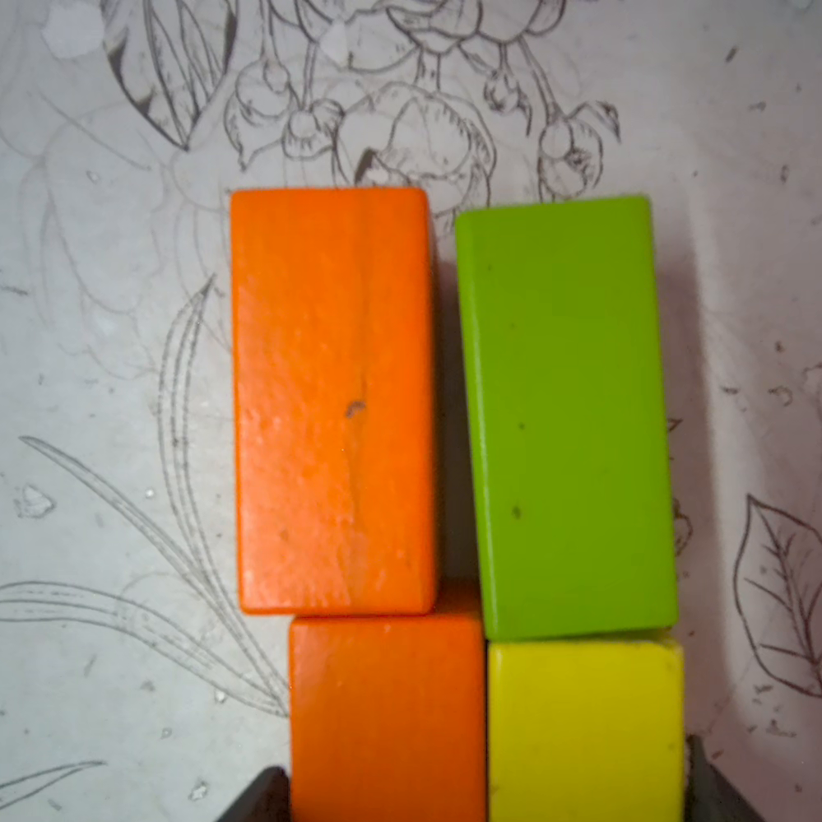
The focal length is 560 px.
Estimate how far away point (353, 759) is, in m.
0.084
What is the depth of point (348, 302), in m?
0.082
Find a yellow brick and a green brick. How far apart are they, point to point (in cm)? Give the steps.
Yellow brick: at (585, 805), depth: about 8.4 cm
Green brick: at (570, 418), depth: about 8.3 cm
Difference in the image plane: about 5.5 cm
Depth difference = 8.4 - 8.3 = 0.1 cm
Total distance = sqrt(difference in the image plane^2 + depth difference^2) = sqrt(5.5^2 + 0.1^2) = 5.5 cm
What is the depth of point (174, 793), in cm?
11.5
